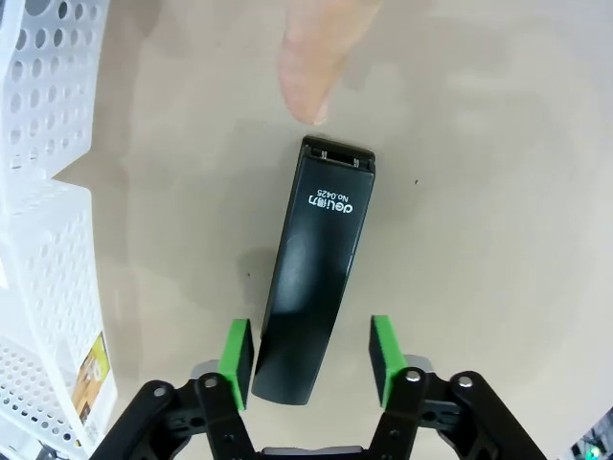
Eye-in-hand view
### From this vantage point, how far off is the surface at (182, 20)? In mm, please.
127 mm, roughly.

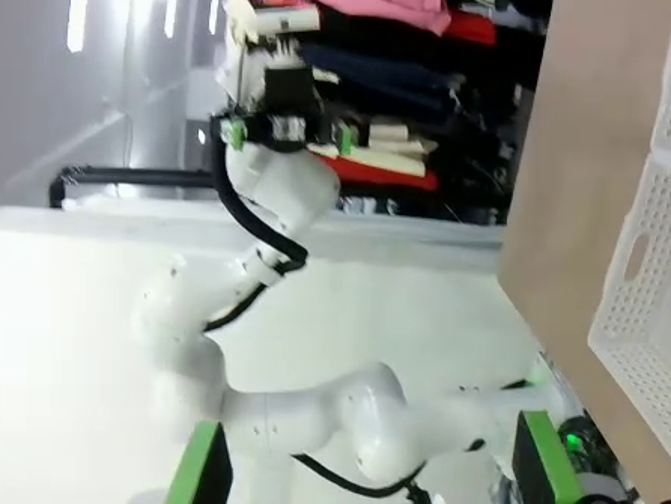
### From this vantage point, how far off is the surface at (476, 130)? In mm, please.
2877 mm, roughly.

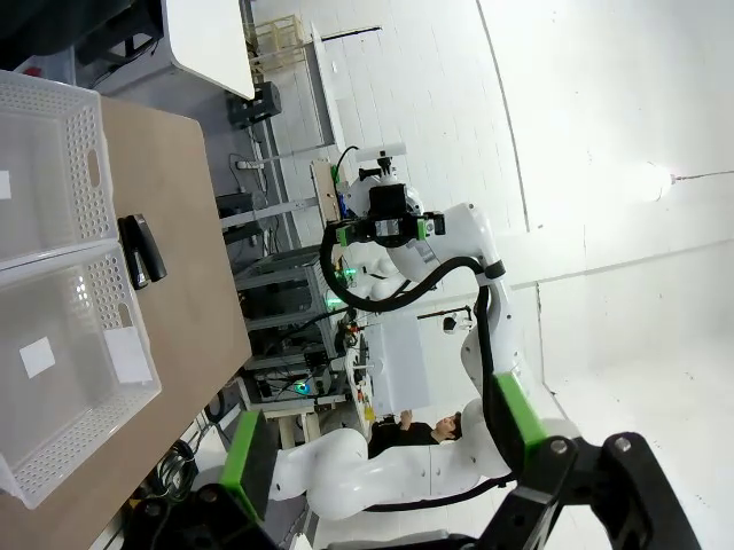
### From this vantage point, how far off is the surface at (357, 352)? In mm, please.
2736 mm, roughly.

